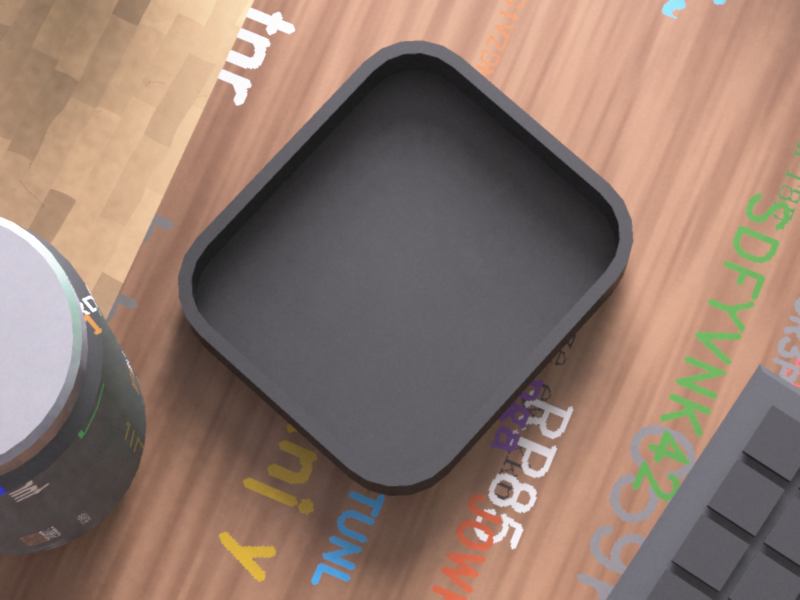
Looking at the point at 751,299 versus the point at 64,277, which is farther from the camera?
the point at 751,299

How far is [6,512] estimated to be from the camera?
65.7cm

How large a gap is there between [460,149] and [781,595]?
16.4 cm

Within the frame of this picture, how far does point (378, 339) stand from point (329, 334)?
1.5 cm

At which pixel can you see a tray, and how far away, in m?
[405, 267], 0.752 m

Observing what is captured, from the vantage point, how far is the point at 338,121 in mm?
759

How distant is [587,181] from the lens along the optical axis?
74.1 cm

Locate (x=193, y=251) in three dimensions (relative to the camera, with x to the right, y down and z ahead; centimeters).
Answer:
(-6.0, -1.4, 73.7)

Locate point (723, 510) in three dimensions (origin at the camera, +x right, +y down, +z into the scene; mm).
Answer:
(92, 60, 721)

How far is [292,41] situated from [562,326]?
125mm

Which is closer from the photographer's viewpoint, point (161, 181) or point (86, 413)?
point (86, 413)

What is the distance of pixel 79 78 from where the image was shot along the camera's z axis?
2.525ft

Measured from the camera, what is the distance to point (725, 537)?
2.360ft

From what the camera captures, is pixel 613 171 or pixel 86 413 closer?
pixel 86 413

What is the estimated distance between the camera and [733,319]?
0.751 meters

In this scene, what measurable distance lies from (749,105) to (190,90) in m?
0.170

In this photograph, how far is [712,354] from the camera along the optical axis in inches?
29.47

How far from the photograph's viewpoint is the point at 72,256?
757mm
